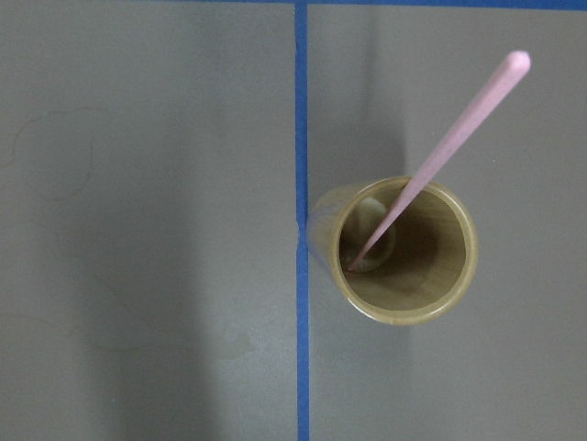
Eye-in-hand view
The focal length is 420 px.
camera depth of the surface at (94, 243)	34.3 cm
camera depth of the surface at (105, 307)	34.6 cm
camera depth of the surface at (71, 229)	34.1 cm
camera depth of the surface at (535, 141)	36.3 cm
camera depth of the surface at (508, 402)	37.5 cm
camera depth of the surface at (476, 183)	36.2 cm
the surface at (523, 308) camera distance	37.1 cm
